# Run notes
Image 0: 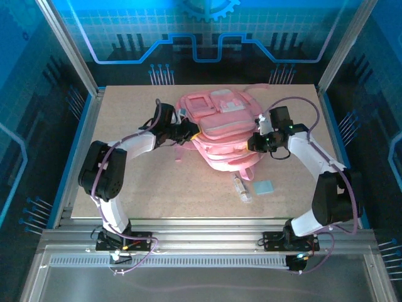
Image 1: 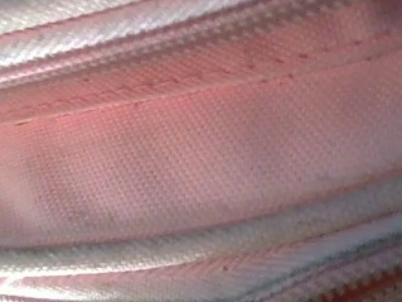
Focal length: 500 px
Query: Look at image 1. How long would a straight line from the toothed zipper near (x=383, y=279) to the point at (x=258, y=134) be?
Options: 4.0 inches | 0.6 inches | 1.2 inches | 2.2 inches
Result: 1.2 inches
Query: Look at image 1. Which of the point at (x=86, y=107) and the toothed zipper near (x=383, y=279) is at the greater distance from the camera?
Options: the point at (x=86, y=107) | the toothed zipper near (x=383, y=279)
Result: the point at (x=86, y=107)
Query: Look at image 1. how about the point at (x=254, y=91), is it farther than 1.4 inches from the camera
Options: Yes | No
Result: Yes
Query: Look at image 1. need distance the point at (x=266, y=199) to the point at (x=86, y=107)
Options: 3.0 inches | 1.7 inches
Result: 1.7 inches
